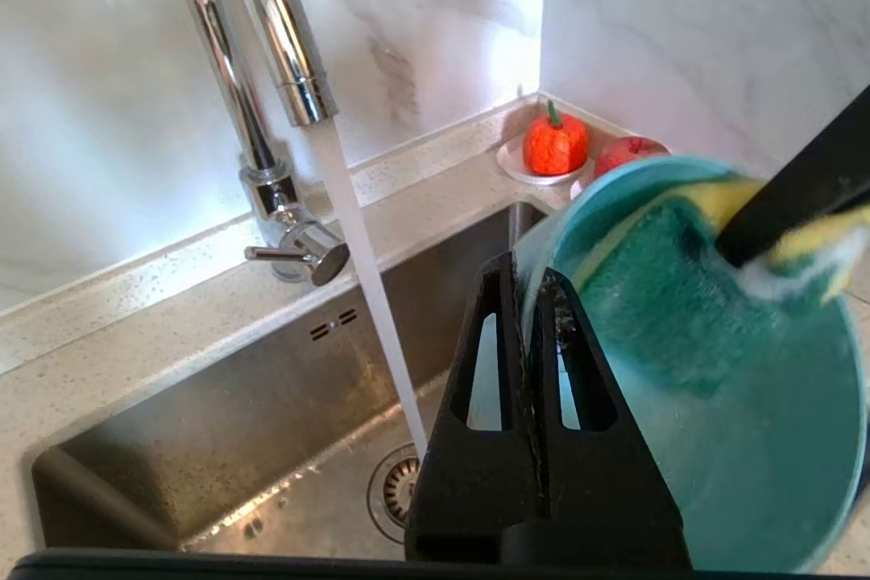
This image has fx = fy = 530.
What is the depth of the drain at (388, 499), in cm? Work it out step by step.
True size ≈ 9.4 cm
Endpoints: (381, 532), (400, 447)
Size in pixels = √((400 - 381)² + (532 - 447)²) = 87 px
Distance from the camera = focal length × true size / size in pixels = 530 × 9.4 / 87 = 57.3 cm
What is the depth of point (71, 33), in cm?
35.9
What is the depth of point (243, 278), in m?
0.51
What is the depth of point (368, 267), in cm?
29.4
